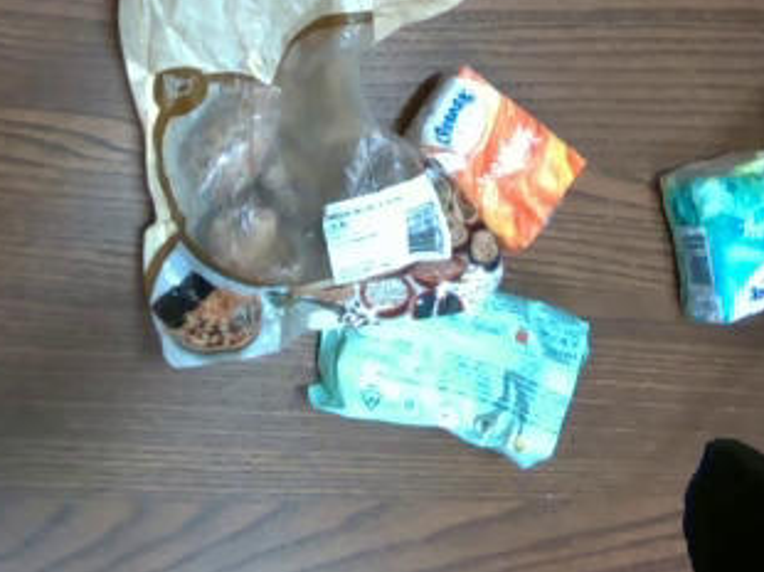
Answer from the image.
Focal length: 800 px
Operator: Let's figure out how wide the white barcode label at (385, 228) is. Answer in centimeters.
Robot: 3.1 centimeters
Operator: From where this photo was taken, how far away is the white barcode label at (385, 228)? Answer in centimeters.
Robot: 30.9 centimeters
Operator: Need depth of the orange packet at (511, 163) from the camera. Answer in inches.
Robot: 13.8 inches
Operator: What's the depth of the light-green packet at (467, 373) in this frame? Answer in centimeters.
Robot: 34.5 centimeters
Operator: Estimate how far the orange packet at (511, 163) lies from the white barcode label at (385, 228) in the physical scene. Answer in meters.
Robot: 0.077 meters
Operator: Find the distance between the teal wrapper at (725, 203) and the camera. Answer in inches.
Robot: 14.5 inches
